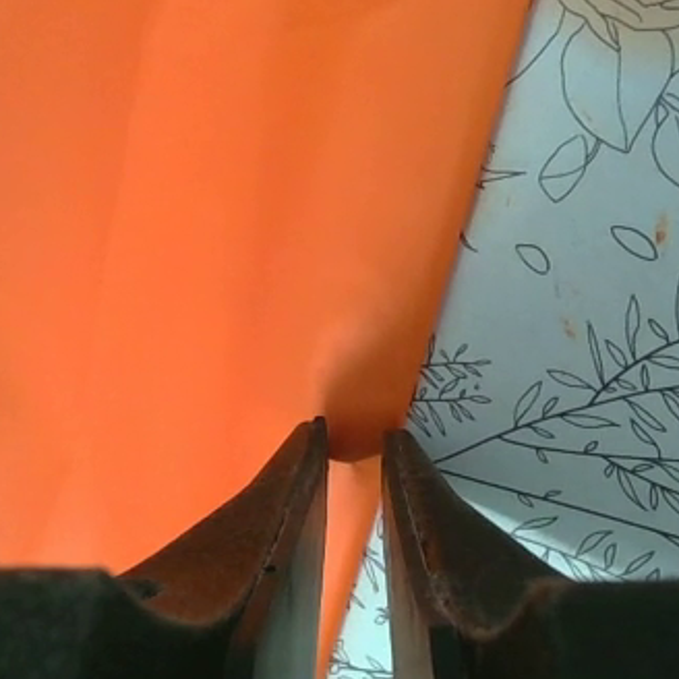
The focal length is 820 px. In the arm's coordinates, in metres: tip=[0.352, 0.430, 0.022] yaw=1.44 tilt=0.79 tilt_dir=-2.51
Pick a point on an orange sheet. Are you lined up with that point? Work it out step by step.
Orange sheet: at (98, 137)
Where the gripper would land if lowered vertically: (365, 437)
Offset right in the picture ≈ -0.065 m
Offset up in the picture ≈ 0.051 m
Picture right, in the arm's axes = (cos(yaw), sin(yaw)) = (cos(1.44), sin(1.44)) = (0.130, 0.991)
Picture up, in the arm's axes = (-sin(yaw), cos(yaw)) = (-0.991, 0.130)
Move = offset right × picture right + offset up × picture up = -0.065 × (0.130, 0.991) + 0.051 × (-0.991, 0.130) = (-0.059, -0.058) m
Goal = tip + move = (0.352, 0.430) + (-0.059, -0.058) = (0.293, 0.372) m
Distance to move = √((-0.059)² + (-0.058)²) = 0.083 m
Lined up (within 0.02 m)? 0.083 ≥ 0.02, so no
